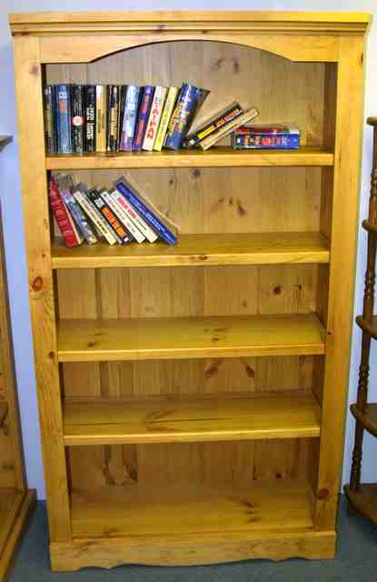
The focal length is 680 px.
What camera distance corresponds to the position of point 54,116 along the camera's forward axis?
1.97 m

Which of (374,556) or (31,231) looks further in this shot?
(374,556)

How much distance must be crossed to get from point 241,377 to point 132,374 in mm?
387

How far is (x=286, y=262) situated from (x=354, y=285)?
19.2 inches

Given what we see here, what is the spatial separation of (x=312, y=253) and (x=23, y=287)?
39.7 inches

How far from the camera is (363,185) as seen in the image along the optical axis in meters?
2.28

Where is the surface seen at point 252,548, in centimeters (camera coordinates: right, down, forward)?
(21, 86, 225)

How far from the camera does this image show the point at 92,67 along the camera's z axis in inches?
83.0

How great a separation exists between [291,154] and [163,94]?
0.41m

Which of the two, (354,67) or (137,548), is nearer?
(354,67)

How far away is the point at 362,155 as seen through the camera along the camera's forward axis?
2275mm

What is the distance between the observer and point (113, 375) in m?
2.38

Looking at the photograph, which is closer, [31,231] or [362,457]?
[31,231]

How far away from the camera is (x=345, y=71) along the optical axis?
1.86m

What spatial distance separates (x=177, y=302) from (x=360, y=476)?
3.17 feet

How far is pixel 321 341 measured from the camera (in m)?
2.09

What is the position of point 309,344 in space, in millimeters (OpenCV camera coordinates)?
(371, 163, 2080)

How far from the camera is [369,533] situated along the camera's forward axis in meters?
2.39

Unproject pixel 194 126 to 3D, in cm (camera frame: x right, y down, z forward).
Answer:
(2, -52, 216)

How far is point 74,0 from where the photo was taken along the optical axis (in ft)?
6.86

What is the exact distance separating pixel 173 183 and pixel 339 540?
53.4 inches
